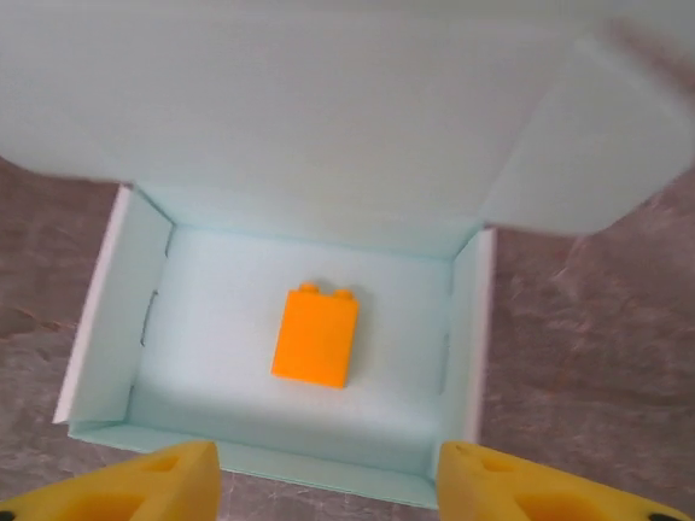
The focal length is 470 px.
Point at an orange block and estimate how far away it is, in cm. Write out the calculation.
Pixel: (319, 322)
Edges: (307, 381), (324, 295)
Span in the image = √((324 − 307)² + (381 − 295)²) = 88 px
Physical span ≈ 3.7 cm
Depth = focal length × physical span / span in the image = 470 × 3.7 / 88 = 19.8 cm
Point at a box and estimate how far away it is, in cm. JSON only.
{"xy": [332, 144], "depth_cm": 13.7}
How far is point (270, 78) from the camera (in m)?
0.11
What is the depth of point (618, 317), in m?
0.21
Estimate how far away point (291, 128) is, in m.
0.13
